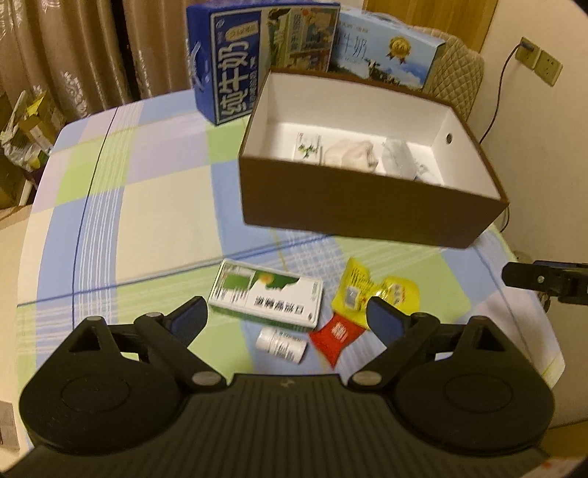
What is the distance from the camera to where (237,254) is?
13.23 inches

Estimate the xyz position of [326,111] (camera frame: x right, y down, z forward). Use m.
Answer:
(0.072, -0.222, 0.462)

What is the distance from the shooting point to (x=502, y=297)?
317mm

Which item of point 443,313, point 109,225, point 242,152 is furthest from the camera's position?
point 109,225

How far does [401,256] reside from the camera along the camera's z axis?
35.2 cm

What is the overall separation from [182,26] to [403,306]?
59.03 inches

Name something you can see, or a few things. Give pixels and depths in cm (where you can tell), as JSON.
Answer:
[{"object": "green-and-white medicine carton", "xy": [268, 296], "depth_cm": 27.8}, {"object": "brown box", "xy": [371, 213], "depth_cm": 31.5}, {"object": "yellow packet", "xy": [373, 291]}, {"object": "white pill bottle", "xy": [281, 345], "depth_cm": 25.3}, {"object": "red sachet", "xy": [336, 336], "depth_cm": 26.1}]

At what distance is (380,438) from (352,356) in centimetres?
25.7

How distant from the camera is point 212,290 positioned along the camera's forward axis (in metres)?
0.278

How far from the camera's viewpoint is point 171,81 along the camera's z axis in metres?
1.266

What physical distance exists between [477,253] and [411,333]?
38.3 centimetres

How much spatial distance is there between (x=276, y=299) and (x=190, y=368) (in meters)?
0.216

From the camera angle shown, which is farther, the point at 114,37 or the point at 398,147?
the point at 114,37

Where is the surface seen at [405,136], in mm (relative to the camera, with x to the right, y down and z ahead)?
(234, -192, 483)

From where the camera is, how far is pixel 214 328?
28.2 cm

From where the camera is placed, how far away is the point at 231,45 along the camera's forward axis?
35.7 centimetres

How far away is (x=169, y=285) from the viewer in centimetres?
30.4

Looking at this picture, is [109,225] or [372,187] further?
[109,225]
